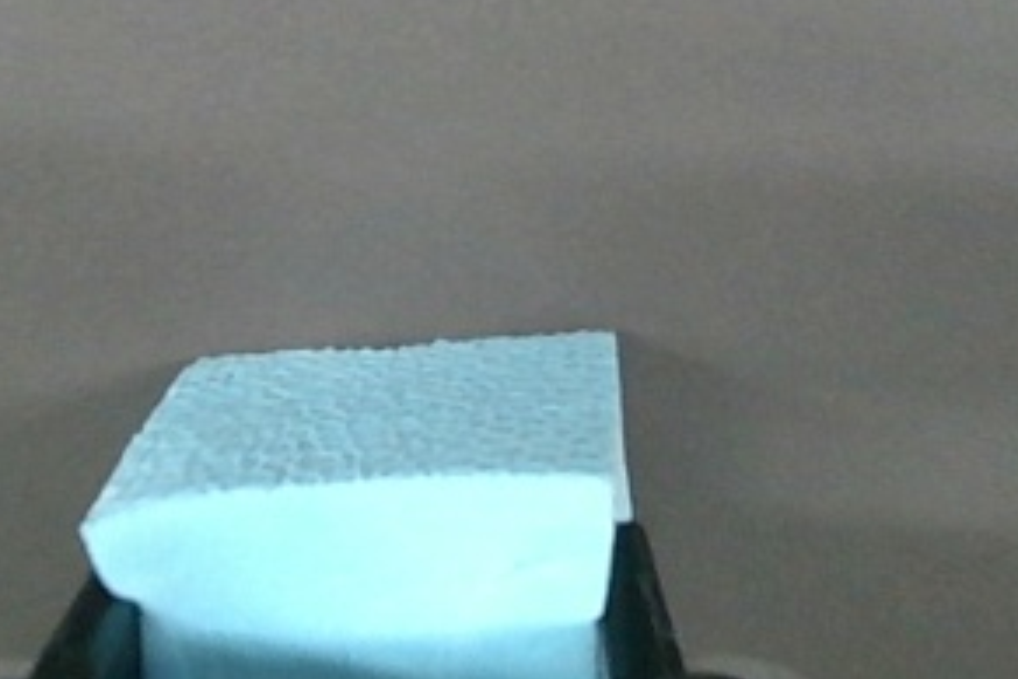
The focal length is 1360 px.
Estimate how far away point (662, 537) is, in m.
0.195
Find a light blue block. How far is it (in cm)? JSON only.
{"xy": [362, 544], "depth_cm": 13.4}
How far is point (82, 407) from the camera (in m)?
0.196
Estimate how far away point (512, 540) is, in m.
0.134
